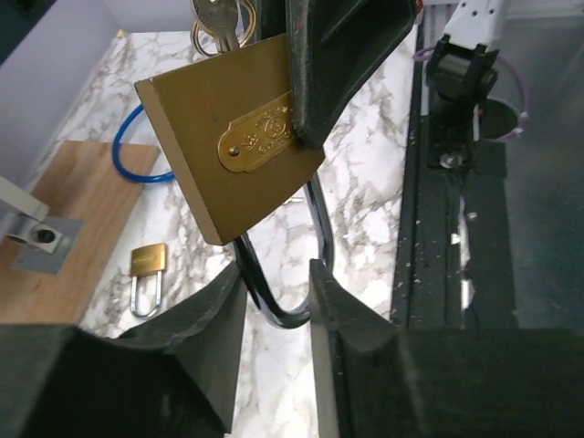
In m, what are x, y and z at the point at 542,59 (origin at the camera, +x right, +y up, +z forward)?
(0.433, 0.285, 0.616)

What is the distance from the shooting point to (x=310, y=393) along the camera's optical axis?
43.4cm

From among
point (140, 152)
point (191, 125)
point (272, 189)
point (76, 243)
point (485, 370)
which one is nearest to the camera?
point (485, 370)

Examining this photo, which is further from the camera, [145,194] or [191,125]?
[145,194]

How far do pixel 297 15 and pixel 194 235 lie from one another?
0.487 metres

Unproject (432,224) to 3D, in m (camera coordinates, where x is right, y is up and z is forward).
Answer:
(0.198, -0.002, 0.511)

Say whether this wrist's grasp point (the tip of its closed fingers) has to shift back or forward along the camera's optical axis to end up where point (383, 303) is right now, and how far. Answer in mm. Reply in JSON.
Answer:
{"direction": "forward", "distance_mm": 320}

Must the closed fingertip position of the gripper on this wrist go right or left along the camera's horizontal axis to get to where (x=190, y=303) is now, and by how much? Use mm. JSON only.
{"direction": "left", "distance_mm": 22}

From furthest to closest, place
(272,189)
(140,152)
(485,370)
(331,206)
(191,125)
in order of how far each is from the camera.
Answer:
(140,152)
(331,206)
(272,189)
(191,125)
(485,370)

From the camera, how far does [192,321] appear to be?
8.3cm

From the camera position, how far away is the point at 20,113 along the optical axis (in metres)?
0.689

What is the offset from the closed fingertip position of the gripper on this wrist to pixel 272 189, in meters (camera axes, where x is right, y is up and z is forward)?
(-0.001, 0.030, -0.031)

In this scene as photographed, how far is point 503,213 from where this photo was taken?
1.630ft

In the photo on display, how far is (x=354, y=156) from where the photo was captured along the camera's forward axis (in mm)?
589

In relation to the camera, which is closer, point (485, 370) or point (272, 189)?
point (485, 370)

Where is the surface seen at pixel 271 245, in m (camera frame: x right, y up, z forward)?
(-0.035, -0.034, 0.538)

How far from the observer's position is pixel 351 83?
142mm

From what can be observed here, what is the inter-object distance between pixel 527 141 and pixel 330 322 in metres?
0.600

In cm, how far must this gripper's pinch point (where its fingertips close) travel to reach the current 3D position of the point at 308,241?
38.3

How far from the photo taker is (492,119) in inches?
22.67

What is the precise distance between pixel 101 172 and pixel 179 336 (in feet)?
2.236

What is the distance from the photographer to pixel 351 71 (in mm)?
142

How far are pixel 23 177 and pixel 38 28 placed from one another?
0.299m

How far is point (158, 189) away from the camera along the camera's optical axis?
0.629 meters

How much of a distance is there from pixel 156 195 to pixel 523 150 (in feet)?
1.967

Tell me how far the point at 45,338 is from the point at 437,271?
19.56 inches

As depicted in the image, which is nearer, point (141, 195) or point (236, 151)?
point (236, 151)
